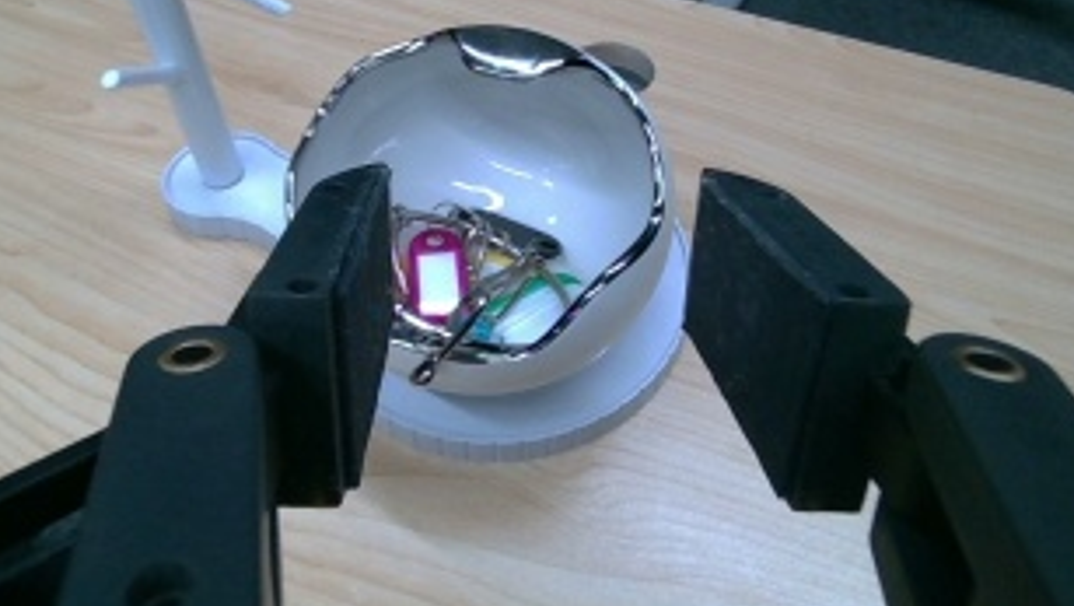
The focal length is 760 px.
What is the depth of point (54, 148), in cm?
41.1
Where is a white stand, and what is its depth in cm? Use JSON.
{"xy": [222, 176], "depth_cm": 36.3}
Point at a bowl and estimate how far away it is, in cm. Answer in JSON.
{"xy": [505, 124], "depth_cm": 30.6}
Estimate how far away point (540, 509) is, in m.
0.273
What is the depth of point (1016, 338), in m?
0.310
